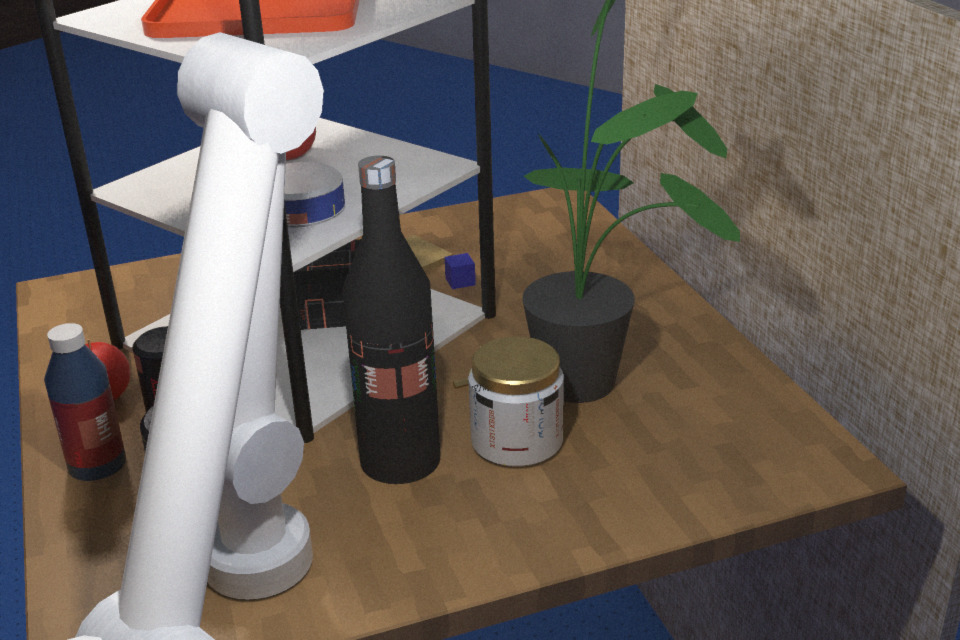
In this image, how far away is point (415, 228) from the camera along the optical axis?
5.021ft

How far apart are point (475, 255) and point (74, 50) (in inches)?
143.37

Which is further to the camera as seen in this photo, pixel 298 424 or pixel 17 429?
pixel 17 429

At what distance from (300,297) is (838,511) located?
60.2 centimetres

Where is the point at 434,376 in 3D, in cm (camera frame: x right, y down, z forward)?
(-4.1, 5.1, 104.7)

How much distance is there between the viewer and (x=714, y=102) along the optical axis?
1379 millimetres

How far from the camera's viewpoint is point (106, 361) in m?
1.167

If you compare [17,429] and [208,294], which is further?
[17,429]

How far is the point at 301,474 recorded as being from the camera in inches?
42.79

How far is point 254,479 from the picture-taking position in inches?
35.07

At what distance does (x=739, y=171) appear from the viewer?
1356 millimetres

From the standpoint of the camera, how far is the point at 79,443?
1.066m

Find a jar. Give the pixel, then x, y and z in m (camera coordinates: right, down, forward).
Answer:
(516, 401), at (0.033, 0.073, 1.044)

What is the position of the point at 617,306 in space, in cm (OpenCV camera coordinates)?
(13.4, -1.3, 113.9)

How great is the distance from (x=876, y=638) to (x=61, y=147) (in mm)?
3126

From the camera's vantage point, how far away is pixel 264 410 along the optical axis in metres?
0.890

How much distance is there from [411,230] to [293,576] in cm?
66.4

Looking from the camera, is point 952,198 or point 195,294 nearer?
point 195,294

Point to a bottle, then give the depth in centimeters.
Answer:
(82, 406), 104.8 centimeters
